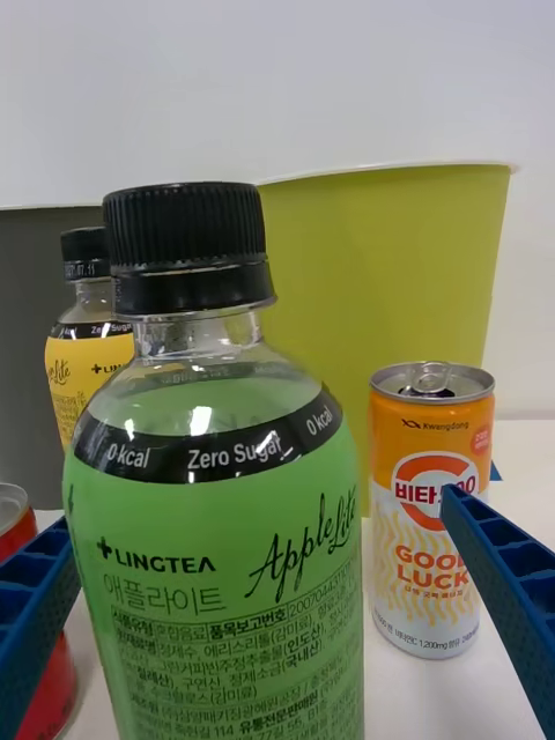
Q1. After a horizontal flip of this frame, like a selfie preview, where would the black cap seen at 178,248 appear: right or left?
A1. right

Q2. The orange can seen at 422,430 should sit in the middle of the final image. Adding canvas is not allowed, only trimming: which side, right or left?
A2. left

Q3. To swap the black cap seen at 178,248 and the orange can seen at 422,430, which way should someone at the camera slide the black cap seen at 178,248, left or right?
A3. right

